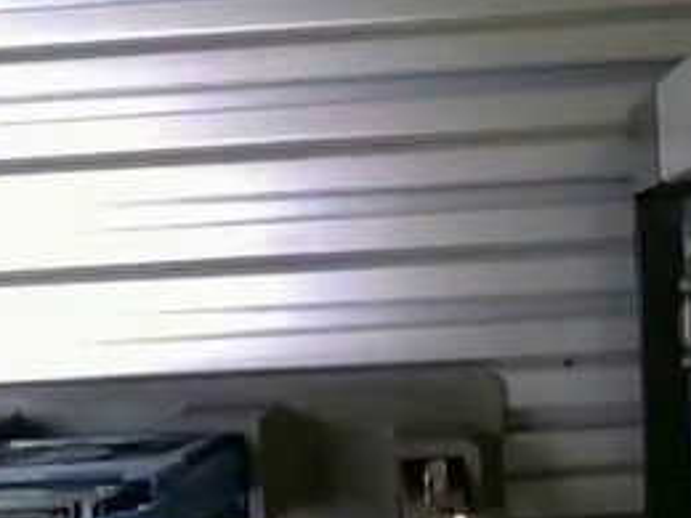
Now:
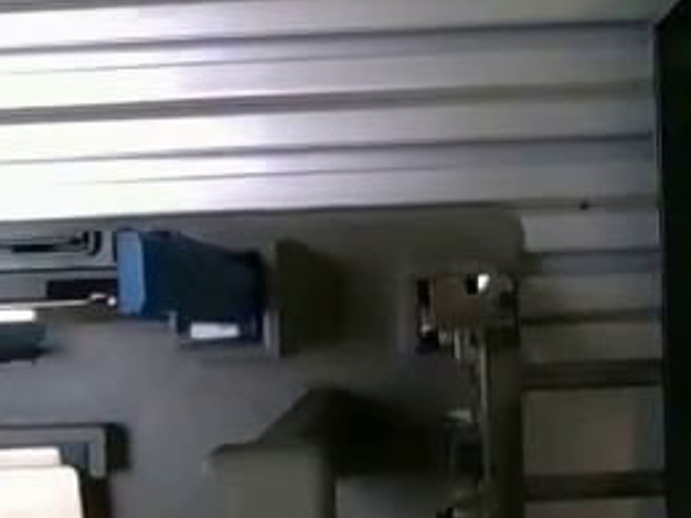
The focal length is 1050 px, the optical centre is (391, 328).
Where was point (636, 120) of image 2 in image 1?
[618, 278]
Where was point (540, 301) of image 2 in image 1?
[525, 457]
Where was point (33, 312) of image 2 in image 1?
out of view
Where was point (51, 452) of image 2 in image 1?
out of view
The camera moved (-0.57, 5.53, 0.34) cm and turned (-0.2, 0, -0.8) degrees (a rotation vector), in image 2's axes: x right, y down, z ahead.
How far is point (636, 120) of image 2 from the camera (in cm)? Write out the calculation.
Same point in image 1: (618, 278)
Lens distortion: small
Without the rotation = (618, 278) rotated by (0.2, 0, 0.8) degrees = (619, 278)
Disparity in y = 278 - 120 = 158 px
Pixels from centre = 278 - 328 = -50 px
Depth = (focal length · move down - pixels from centre · move ahead) / disparity = (1050 · 5.53 - (-50) · 0.34) / 158 = (5806.5 - (-17)) / 158 = 5823.5 / 158 = 36.9 cm
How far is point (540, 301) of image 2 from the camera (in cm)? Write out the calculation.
Same point in image 1: (525, 457)
Lens distortion: small
Without the rotation = (525, 457) rotated by (0.2, 0, 0.8) degrees = (523, 455)
Disparity in y = 455 - 301 = 154 px
Pixels from centre = 455 - 328 = 127 px
Depth = (focal length · move down - pixels from centre · move ahead) / disparity = (1050 · 5.53 - 127 · 0.34) / 154 = (5806.5 - 43.18) / 154 = 5763.32 / 154 = 37.4 cm
